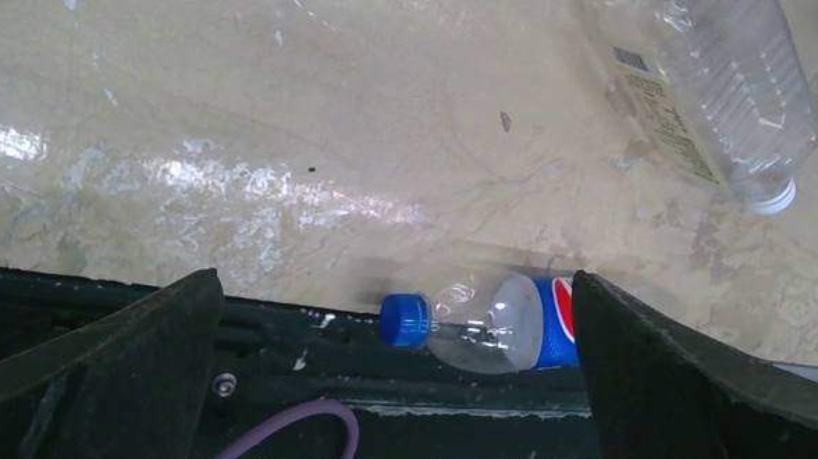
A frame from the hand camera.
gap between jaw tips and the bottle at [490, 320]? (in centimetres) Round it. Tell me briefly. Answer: Measured at the fingertips, my distance to the bottle at [490, 320] is 23 centimetres.
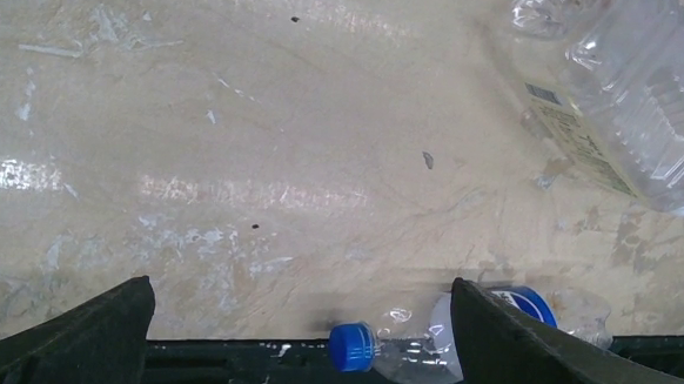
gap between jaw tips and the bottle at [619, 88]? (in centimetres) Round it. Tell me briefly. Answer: Measured at the fingertips, my distance to the bottle at [619, 88] is 23 centimetres.
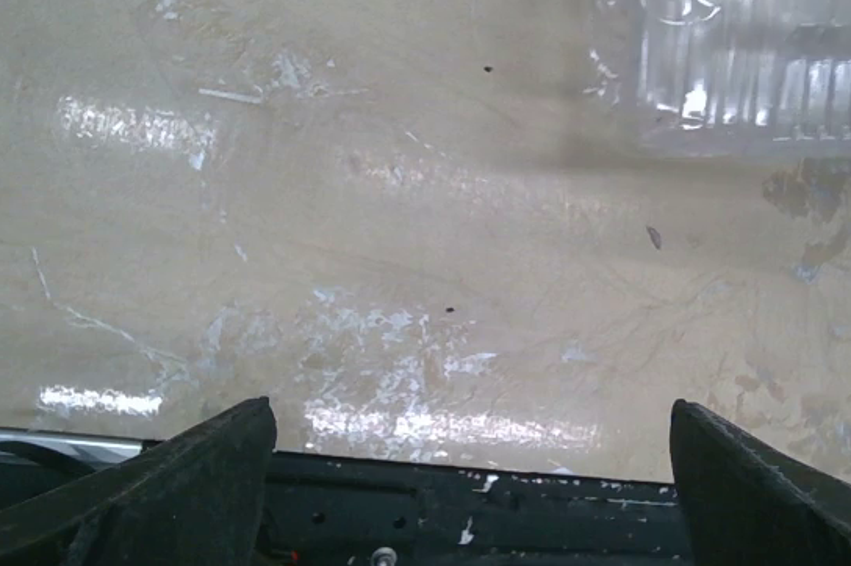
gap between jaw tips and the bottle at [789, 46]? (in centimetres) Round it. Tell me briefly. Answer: Measured at the fingertips, my distance to the bottle at [789, 46] is 25 centimetres.
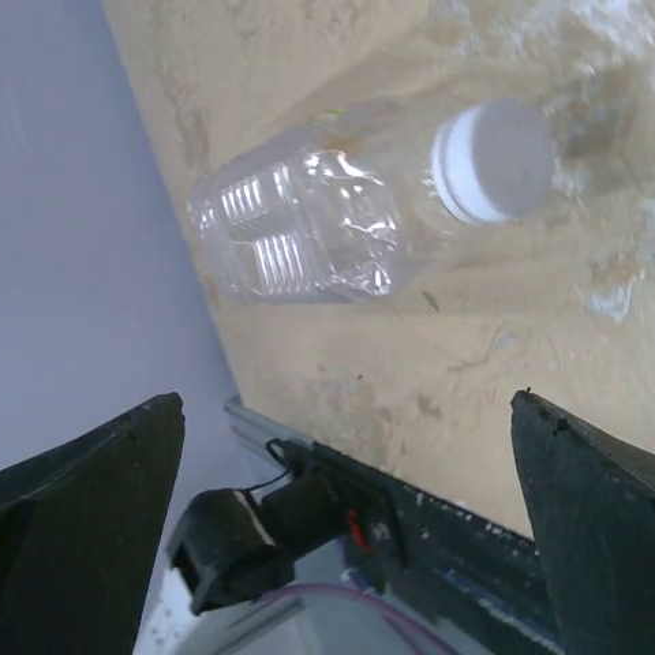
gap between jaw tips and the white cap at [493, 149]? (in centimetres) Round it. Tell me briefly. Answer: Measured at the fingertips, my distance to the white cap at [493, 149] is 11 centimetres.
